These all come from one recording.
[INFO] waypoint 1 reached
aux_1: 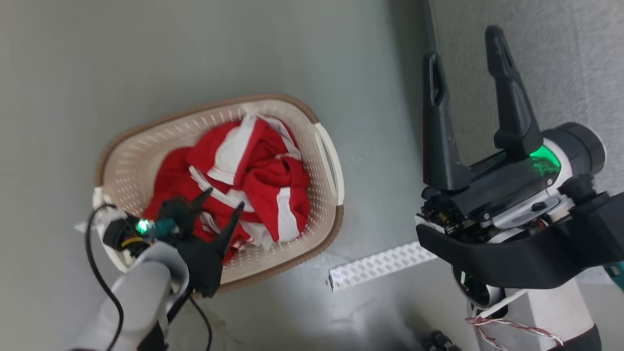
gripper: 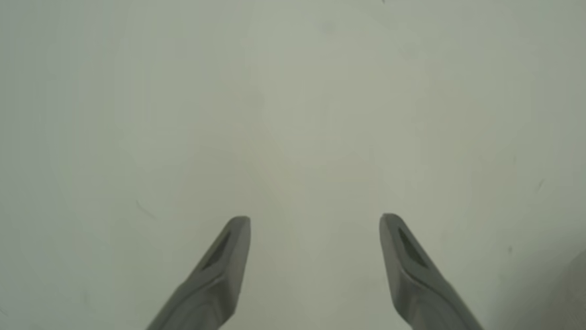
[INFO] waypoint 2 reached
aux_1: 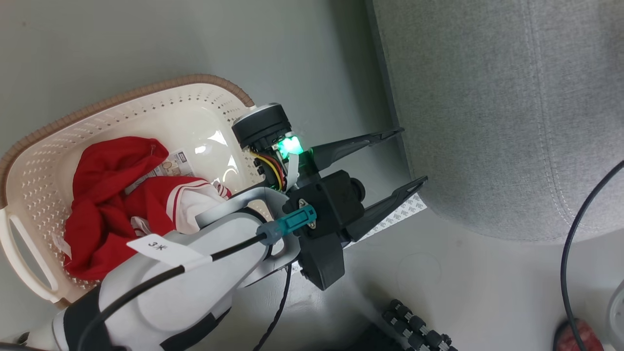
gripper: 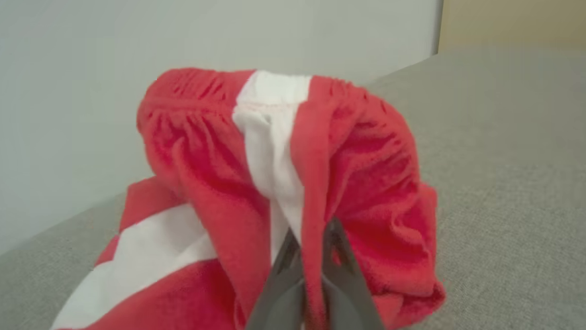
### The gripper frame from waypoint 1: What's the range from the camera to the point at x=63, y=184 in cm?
Its depth is about 54.9 cm.

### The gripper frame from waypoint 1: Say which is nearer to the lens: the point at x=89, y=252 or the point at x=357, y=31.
The point at x=357, y=31 is closest.

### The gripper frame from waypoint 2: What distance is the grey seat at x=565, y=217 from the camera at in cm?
It's 18.5 cm away.

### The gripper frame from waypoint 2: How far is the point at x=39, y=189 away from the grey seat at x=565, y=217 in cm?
My estimate is 49.3 cm.

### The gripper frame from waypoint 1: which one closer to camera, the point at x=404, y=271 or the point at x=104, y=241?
The point at x=404, y=271 is nearer the lens.

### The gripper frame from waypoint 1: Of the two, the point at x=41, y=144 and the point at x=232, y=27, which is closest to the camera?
That would be the point at x=232, y=27.

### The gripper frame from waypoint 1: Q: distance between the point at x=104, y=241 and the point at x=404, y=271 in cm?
Somewhere around 60.0 cm.

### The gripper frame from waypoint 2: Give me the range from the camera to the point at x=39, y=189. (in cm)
About 38.2 cm.

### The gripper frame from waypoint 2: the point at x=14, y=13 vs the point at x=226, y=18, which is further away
The point at x=226, y=18 sits farther back.

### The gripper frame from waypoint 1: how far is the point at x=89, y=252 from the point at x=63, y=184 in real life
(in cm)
It's about 12.3 cm.

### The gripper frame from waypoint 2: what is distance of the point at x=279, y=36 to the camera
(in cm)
Around 54.3 cm.

